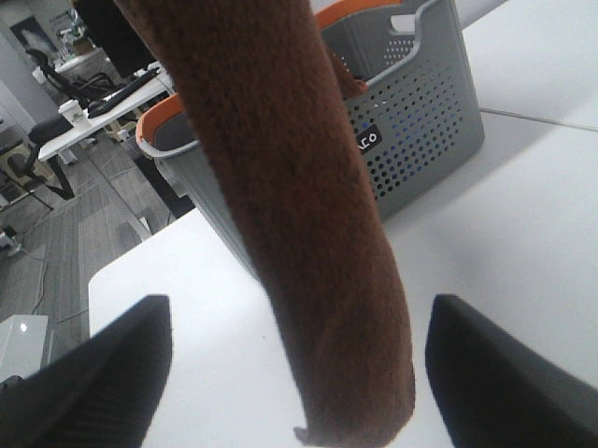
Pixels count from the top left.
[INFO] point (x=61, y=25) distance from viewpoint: 3.441 metres
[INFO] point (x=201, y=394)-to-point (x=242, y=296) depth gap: 0.061 metres
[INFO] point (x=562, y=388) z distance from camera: 0.077 metres
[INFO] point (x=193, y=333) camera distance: 0.431 metres
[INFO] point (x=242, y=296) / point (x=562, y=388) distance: 0.377 metres
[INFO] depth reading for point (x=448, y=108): 0.399 metres
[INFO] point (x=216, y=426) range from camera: 0.347 metres
